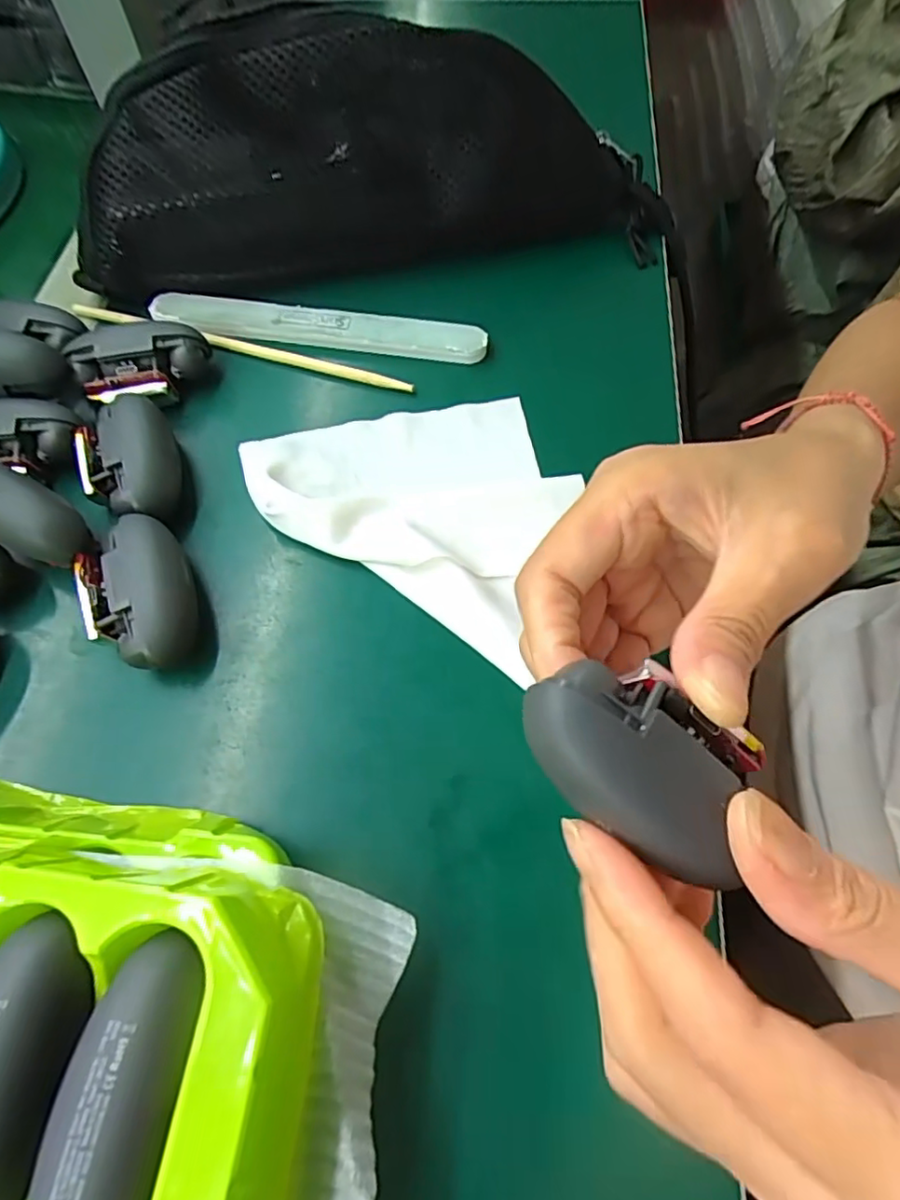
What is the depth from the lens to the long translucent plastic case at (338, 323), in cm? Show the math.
Edge pixels: (148, 308), (488, 346)
Physical size across the line of sight ~ 17.3 cm
Size in the image = sqrt((488 - 148)**2 + (346 - 308)**2) = 342 px
Focal length ~ 610 px
Distance from the camera = focal length * physical size / size in the image = 610 * 17.3 / 342 = 30.9 cm
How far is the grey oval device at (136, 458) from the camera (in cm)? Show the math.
Edge pixels: (128, 395), (128, 514)
Physical size across the line of sight ~ 5.2 cm
Size in the image = 514 - 395 = 119 px
Distance from the camera = focal length * physical size / size in the image = 610 * 5.2 / 119 = 26.7 cm
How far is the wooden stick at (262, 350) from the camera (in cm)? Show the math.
Edge pixels: (71, 307), (415, 389)
Physical size across the line of sight ~ 17.9 cm
Size in the image = sqrt((415 - 71)**2 + (389 - 307)**2) = 354 px
Distance from the camera = focal length * physical size / size in the image = 610 * 17.9 / 354 = 30.8 cm
